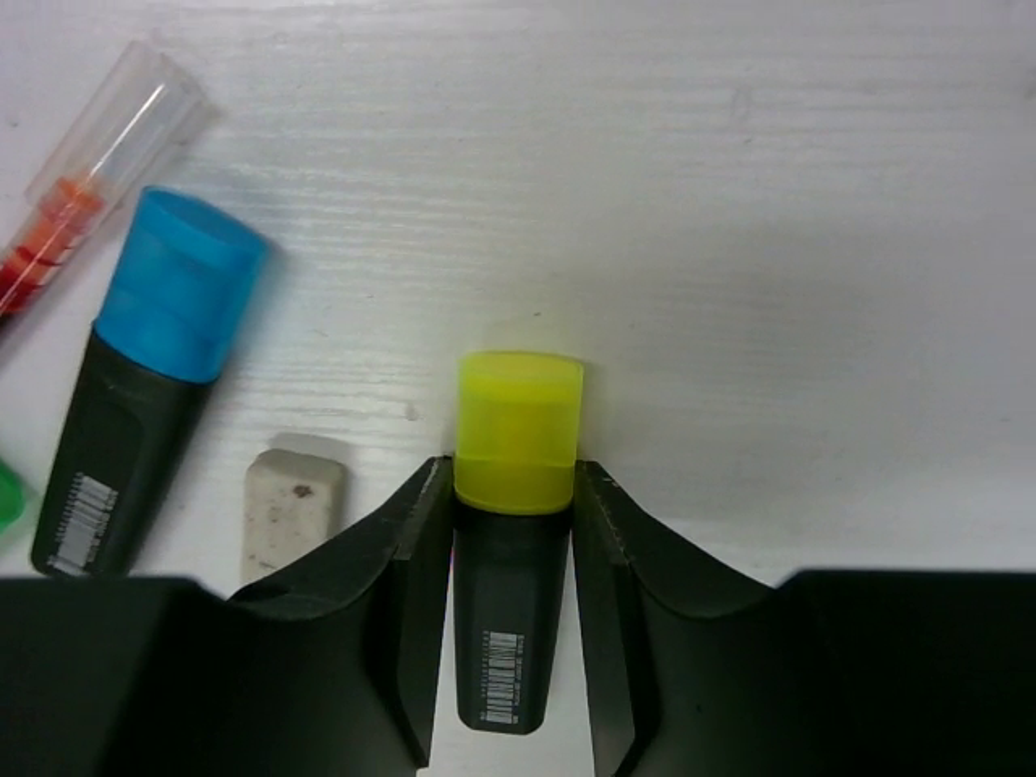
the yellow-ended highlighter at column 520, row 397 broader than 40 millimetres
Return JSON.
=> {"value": false}
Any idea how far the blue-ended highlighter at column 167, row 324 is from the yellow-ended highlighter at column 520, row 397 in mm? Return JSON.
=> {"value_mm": 73}
